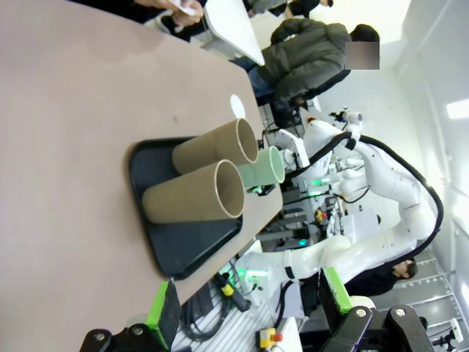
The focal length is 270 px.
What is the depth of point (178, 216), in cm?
36.9
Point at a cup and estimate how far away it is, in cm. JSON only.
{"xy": [207, 193], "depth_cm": 32.9}
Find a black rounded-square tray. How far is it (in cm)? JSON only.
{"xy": [181, 246], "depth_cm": 46.4}
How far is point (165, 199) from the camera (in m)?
0.370
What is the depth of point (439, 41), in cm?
247.0
